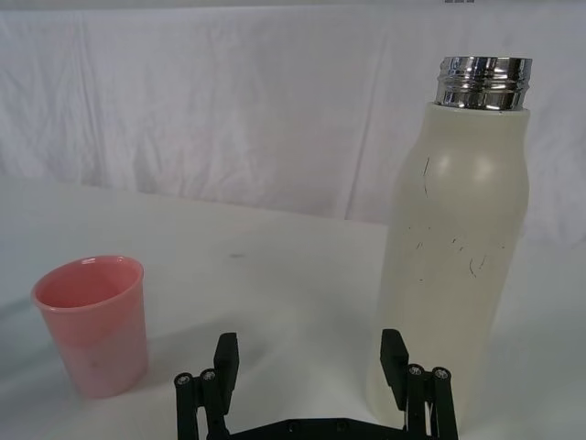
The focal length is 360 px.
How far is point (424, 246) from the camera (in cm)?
18.3
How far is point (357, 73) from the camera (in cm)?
53.8
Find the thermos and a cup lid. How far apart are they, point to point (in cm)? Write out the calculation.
Thermos: pixel (456, 238), depth ≈ 17.4 cm
Cup lid: pixel (92, 324), depth ≈ 22.3 cm
Offset across the image ≈ 21.1 cm
Depth offset = 22.3 − 17.4 = 4.9 cm
Total distance = √(offset across the image² + depth offset²) = √(21.1² + 4.9²) = 21.7 cm
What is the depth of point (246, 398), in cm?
25.9
